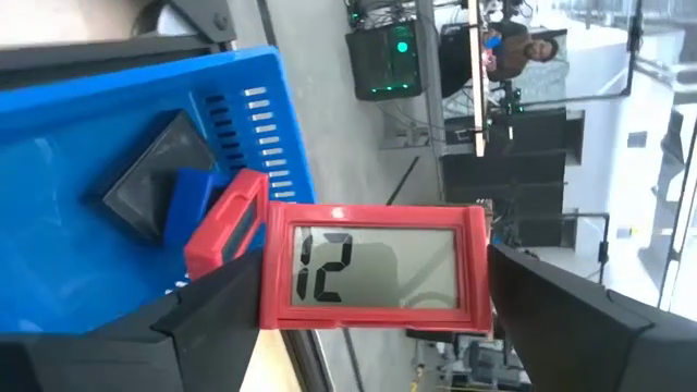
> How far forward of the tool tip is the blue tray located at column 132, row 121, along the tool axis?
The blue tray located at column 132, row 121 lies ahead of the gripper tips, along the gripper axis, by 79 millimeters.
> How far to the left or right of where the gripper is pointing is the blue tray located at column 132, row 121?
Relative to the jaws, the side-to-side position of the blue tray located at column 132, row 121 is 119 millimeters left.
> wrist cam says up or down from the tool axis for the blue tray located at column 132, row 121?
To point straight at the blue tray located at column 132, row 121, the robot's hand shifts in its camera picture up.
